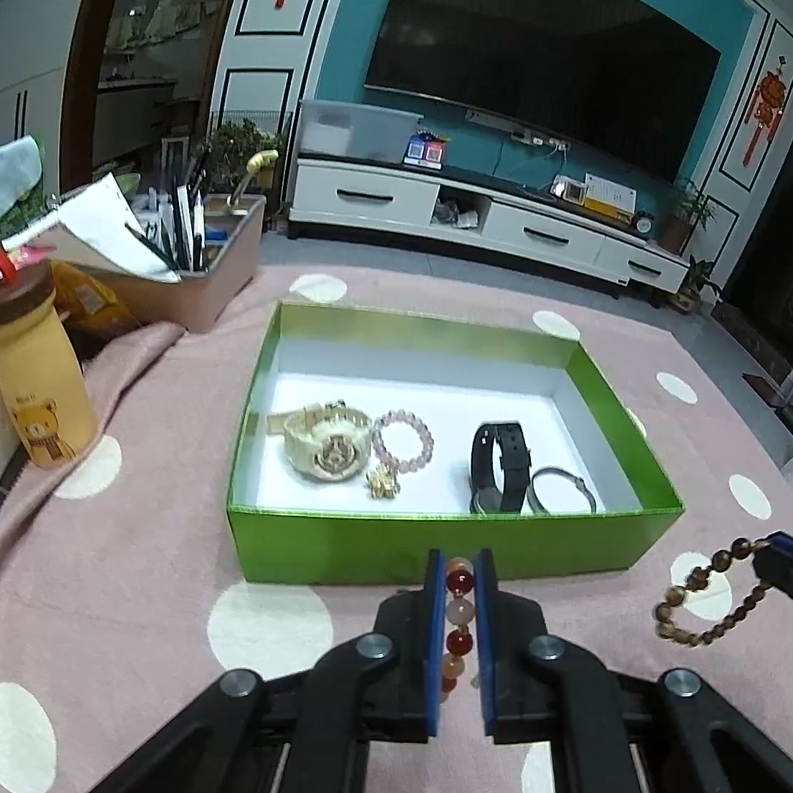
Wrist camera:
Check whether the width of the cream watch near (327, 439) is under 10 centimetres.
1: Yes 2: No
1
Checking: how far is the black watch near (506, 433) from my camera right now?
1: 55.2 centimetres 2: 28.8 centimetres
2
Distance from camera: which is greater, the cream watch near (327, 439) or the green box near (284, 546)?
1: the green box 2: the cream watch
2
